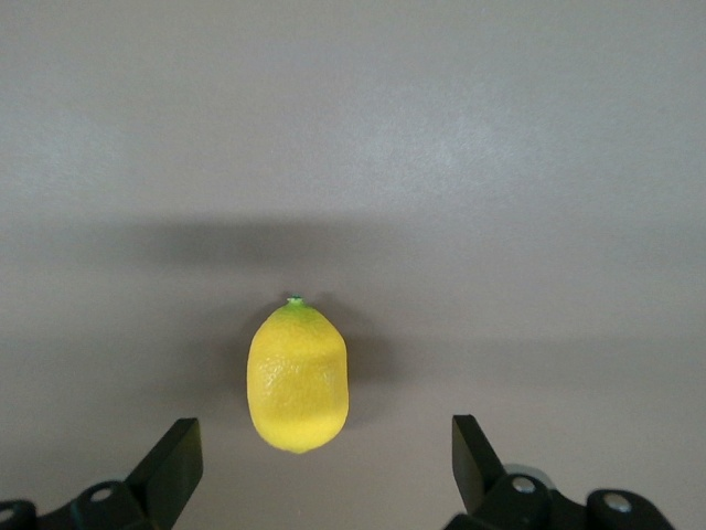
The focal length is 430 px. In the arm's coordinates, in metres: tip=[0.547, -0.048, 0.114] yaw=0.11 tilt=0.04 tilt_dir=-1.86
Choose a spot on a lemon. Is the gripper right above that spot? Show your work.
Lemon: pixel (298, 370)
Where the gripper would land: (337, 347)
Offset right in the image: about -0.020 m
Offset up in the image: about -0.005 m
Image right, in the arm's axes = (cos(yaw), sin(yaw)) = (cos(0.11), sin(0.11)) = (0.994, 0.110)
Image up, in the arm's axes = (-sin(yaw), cos(yaw)) = (-0.110, 0.994)
Move = offset right * image right + offset up * image up = -0.020 * (0.994, 0.110) + (-0.005) * (-0.110, 0.994) = (-0.019, -0.007) m
Goal = tip + move = (0.547, -0.048) + (-0.019, -0.007) = (0.528, -0.055) m
Distance to move = sqrt((-0.019)^2 + (-0.007)^2) = 0.02025 m
Lined up (within 0.02 m)? 0.02025 >= 0.02, so no
